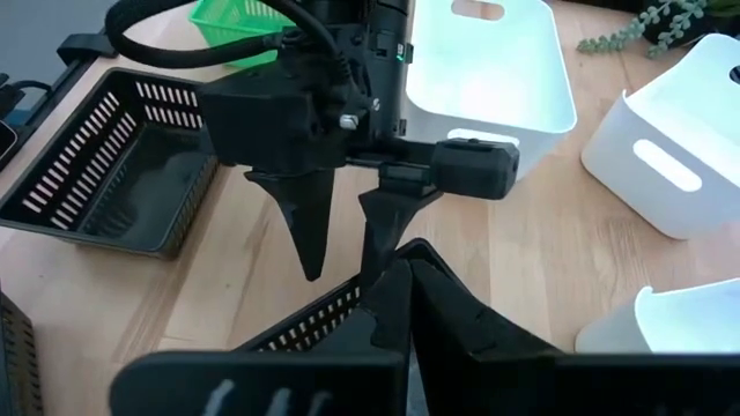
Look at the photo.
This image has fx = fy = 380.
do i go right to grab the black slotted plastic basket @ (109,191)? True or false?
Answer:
false
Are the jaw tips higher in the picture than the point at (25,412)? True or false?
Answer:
true
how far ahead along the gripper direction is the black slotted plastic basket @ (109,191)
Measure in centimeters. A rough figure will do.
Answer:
about 19 cm
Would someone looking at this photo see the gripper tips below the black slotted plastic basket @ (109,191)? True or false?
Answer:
true
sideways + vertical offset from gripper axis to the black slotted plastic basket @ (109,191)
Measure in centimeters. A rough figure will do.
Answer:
23 cm to the left, 4 cm down
